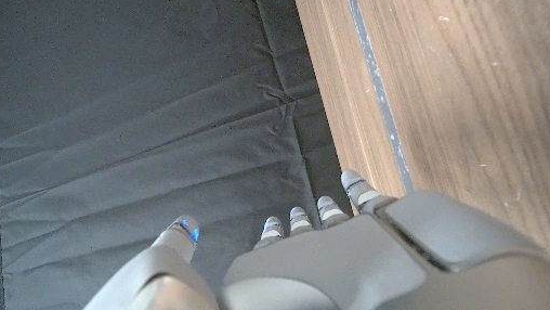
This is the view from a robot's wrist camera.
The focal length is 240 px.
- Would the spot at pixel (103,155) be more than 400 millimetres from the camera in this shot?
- yep
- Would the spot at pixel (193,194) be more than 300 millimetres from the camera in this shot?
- yep
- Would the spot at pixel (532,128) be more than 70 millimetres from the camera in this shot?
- yep
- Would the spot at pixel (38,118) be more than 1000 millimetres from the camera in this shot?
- nope
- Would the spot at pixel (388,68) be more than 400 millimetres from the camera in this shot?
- nope
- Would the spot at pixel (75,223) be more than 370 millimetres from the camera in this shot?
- yep
